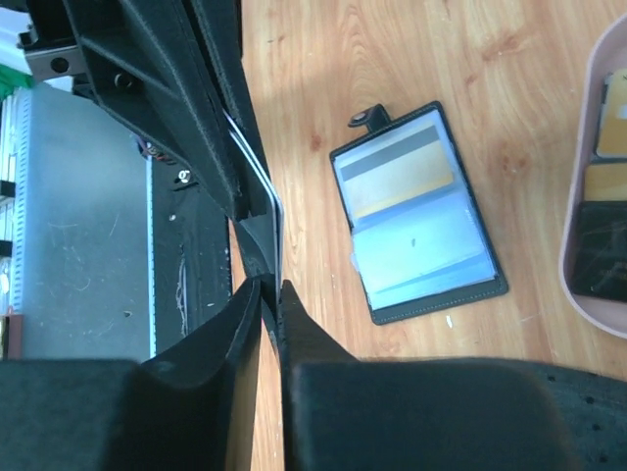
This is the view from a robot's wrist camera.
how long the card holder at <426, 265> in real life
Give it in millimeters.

Approximately 173 mm.

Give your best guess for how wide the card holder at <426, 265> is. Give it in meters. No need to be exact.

Approximately 0.10 m.

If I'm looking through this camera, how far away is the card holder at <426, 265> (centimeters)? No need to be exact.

Approximately 31 cm.

